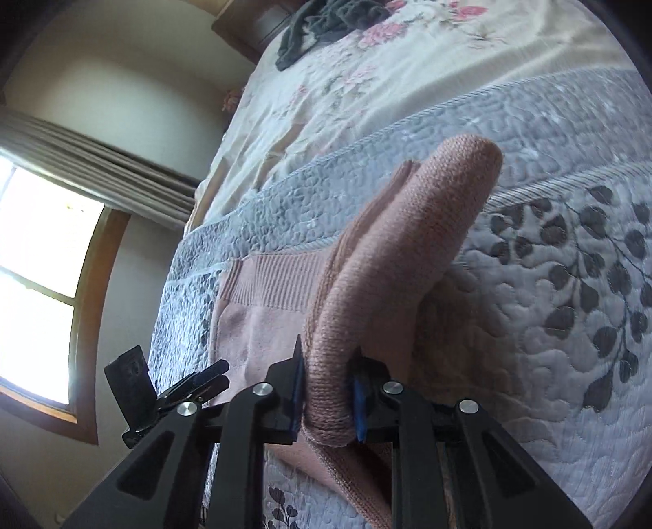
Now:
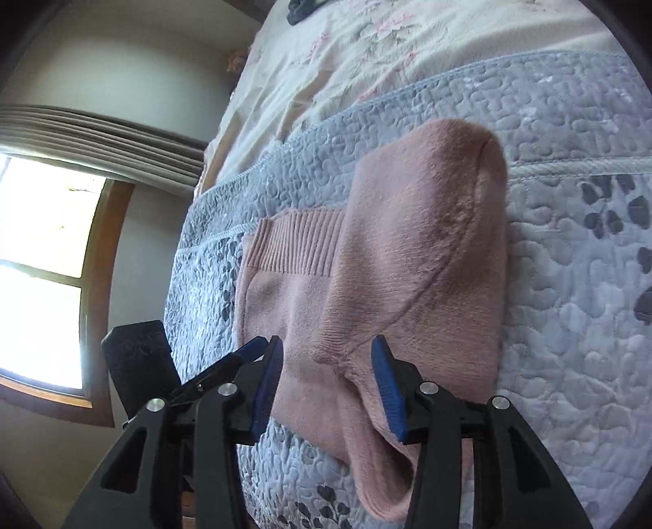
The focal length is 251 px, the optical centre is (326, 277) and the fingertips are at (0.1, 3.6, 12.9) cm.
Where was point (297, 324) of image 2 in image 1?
[254, 347]
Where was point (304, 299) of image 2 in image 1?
[260, 327]
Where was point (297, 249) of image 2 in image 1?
[259, 285]
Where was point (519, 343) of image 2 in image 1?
[424, 362]
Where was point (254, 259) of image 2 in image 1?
[226, 293]
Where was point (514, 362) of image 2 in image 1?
[421, 378]
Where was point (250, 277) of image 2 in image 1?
[222, 308]
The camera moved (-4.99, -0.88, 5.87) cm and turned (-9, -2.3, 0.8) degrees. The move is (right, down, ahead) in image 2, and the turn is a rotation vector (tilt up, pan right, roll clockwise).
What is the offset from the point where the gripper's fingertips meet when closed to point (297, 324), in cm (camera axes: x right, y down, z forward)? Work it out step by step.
Match in image 1: (254, 347)
Lens distortion: too large to triangulate
Depth ≈ 26.7 cm
Right of the camera ≈ -3.1 cm
Down from the camera ≈ 5.2 cm
Offset = (right, down, depth) - fingertips = (-3.1, 5.2, 26.7) - (0.1, 3.6, 12.9) = (-3.2, 1.6, 13.8) cm
Between the fingers? no
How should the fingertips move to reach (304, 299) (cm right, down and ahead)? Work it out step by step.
Match in image 1: (260, 327)
Lens distortion: too large to triangulate
Depth ≈ 26.7 cm
Right of the camera = (x - centre x) × depth / focal length = (304 - 326) × 26.7 / 251 = -2.3 cm
Down from the camera = (y - centre y) × depth / focal length = (299 - 277) × 26.7 / 251 = 2.3 cm
Offset = (right, down, depth) - fingertips = (-2.3, 2.3, 26.7) - (0.1, 3.6, 12.9) = (-2.4, -1.3, 13.8) cm
Between the fingers? no
